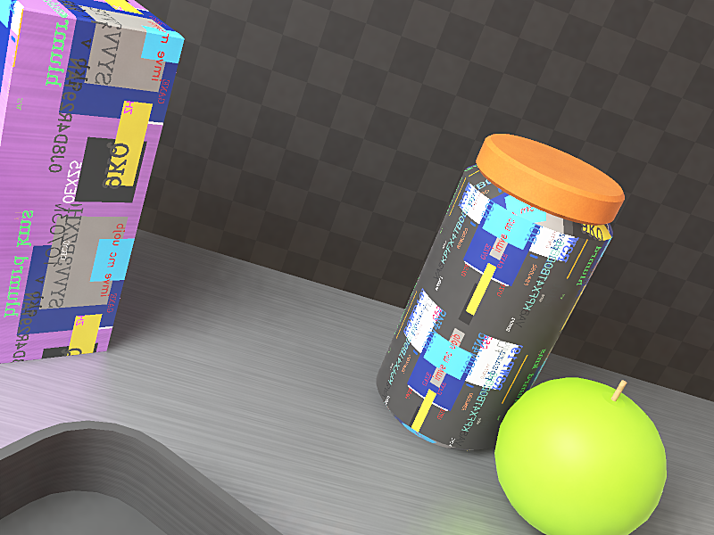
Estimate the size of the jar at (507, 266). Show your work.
Physical size ≈ 15.9 cm
Endpoints: (421, 437), (564, 153)
Apparent size = √((564 - 421)² + (437 - 153)²) = 318 px
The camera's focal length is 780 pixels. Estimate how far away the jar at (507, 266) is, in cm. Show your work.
Depth = focal length · physical size / apparent size = 780 · 15.9 / 318 = 39.0 cm
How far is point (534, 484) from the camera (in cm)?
34.1
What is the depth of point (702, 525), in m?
0.420
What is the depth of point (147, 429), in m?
0.339
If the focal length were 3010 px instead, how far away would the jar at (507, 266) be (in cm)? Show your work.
Depth = focal length · physical size / apparent size = 3010 · 15.9 / 318 = 150.5 cm
